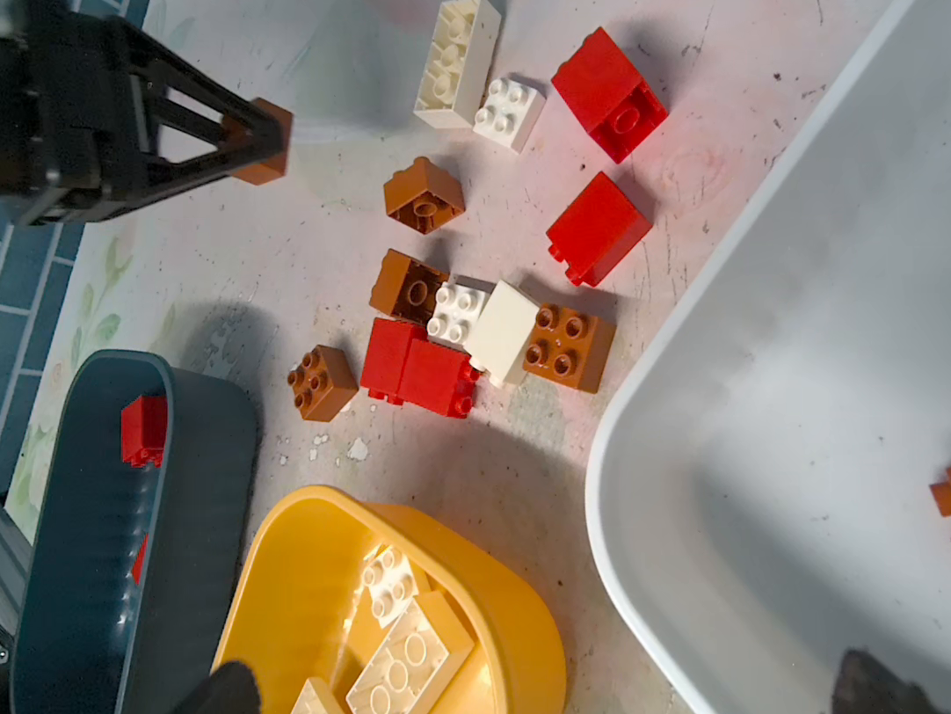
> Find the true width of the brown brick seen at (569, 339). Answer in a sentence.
Edge to edge, the brown brick seen at (569, 339) spans 3.7 centimeters.
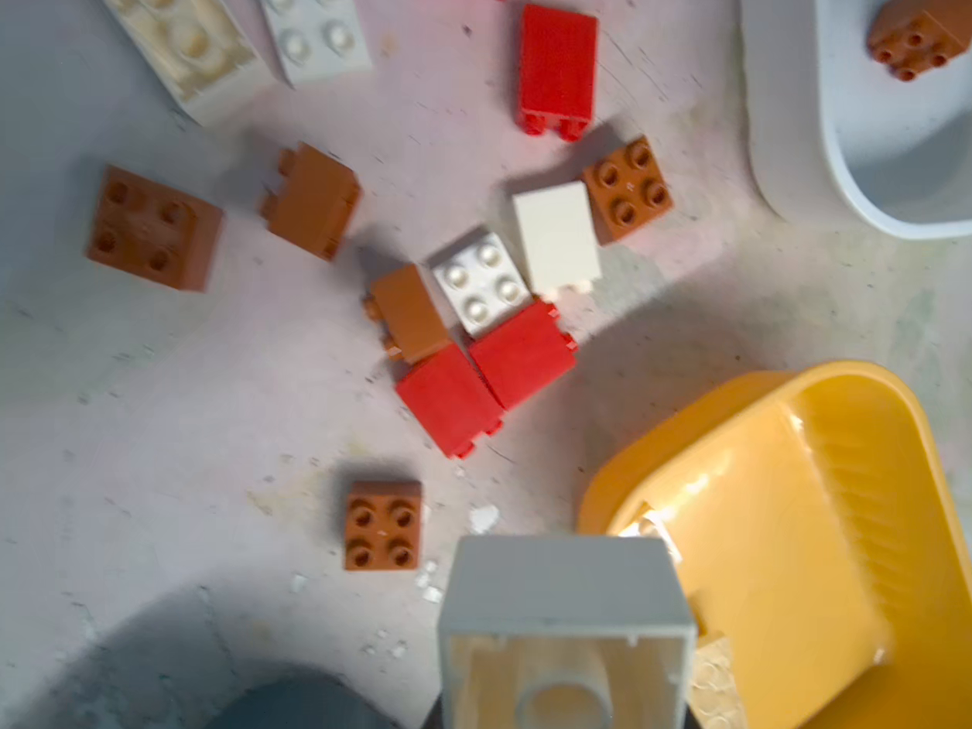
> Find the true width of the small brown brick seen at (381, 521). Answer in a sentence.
Edge to edge, the small brown brick seen at (381, 521) spans 3.0 centimeters.
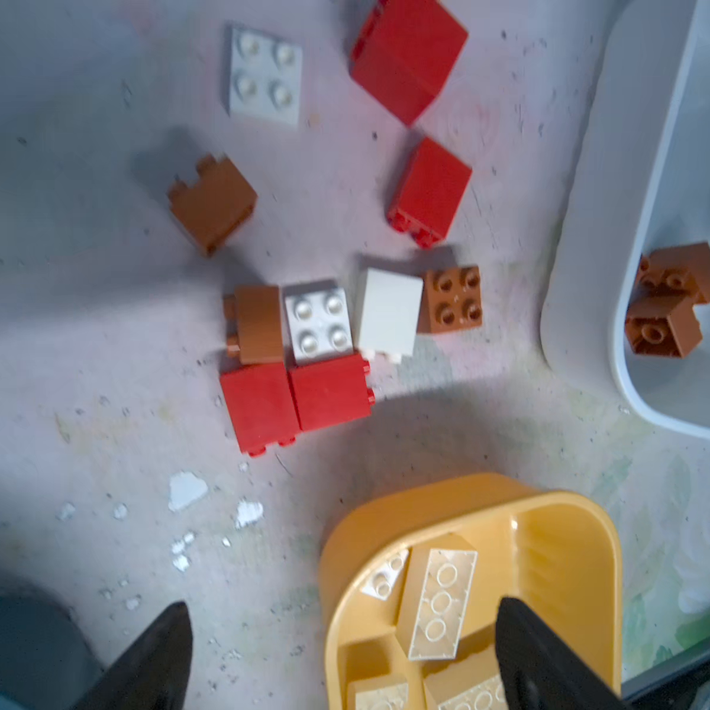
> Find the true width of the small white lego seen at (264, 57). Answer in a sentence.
Edge to edge, the small white lego seen at (264, 57) spans 3.2 centimeters.
